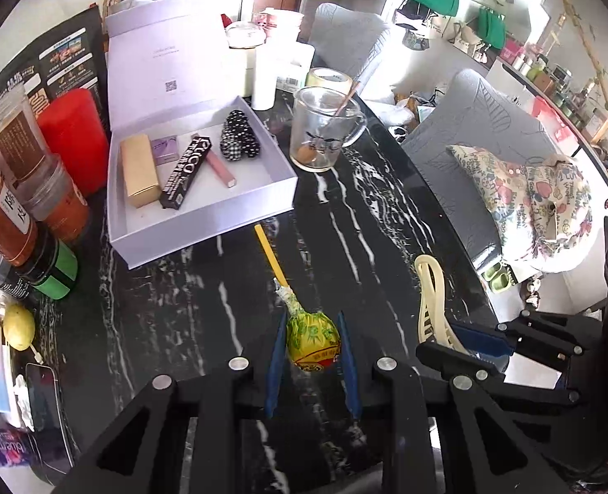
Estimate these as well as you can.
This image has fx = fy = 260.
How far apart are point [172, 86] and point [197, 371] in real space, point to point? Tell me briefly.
roughly 412 millimetres

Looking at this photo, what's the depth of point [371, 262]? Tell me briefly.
Around 316 millimetres.

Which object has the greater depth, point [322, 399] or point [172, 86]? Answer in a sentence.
It's point [172, 86].

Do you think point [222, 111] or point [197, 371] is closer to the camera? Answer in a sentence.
It looks like point [197, 371] is nearer.

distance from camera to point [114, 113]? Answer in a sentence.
Its depth is about 279 millimetres.

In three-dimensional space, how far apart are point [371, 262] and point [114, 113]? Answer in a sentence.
The distance is about 455 millimetres.

